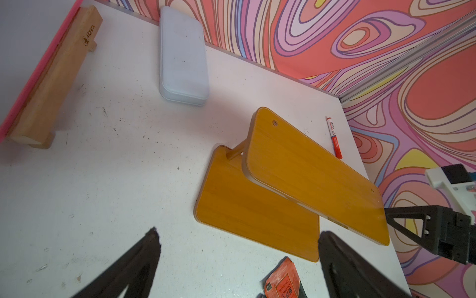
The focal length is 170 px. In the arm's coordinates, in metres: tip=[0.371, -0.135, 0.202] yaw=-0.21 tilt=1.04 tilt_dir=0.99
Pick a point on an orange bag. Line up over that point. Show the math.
Orange bag: at (282, 280)
Where the gripper would land: (172, 238)
Error right in the picture ≈ 0.202 m
Error up in the picture ≈ -0.066 m
Picture right, in the arm's axes = (cos(yaw), sin(yaw)) = (cos(-0.21), sin(-0.21)) = (0.978, -0.208)
Picture up, in the arm's axes = (-sin(yaw), cos(yaw)) = (0.208, 0.978)
Move = error right × picture right + error up × picture up = 0.202 × (0.978, -0.208) + (-0.066) × (0.208, 0.978) = (0.184, -0.107) m
Goal = tip + move = (0.371, -0.135) + (0.184, -0.107) = (0.555, -0.242) m
Length of the move = √(0.184² + (-0.107)²) = 0.213 m
Lined up before moving (within 0.02 m)? 0.213 ≥ 0.02, so no
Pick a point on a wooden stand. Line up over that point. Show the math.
Wooden stand: at (51, 77)
Where the gripper would land: (172, 238)
Error right in the picture ≈ -0.162 m
Error up in the picture ≈ 0.147 m
Picture right, in the arm's axes = (cos(yaw), sin(yaw)) = (cos(-0.21), sin(-0.21)) = (0.978, -0.208)
Picture up, in the arm's axes = (-sin(yaw), cos(yaw)) = (0.208, 0.978)
Move = error right × picture right + error up × picture up = -0.162 × (0.978, -0.208) + 0.147 × (0.208, 0.978) = (-0.128, 0.177) m
Goal = tip + move = (0.371, -0.135) + (-0.128, 0.177) = (0.243, 0.042) m
Length of the move = √((-0.128)² + 0.177²) = 0.218 m
Lined up before moving (within 0.02 m)? 0.218 ≥ 0.02, so no
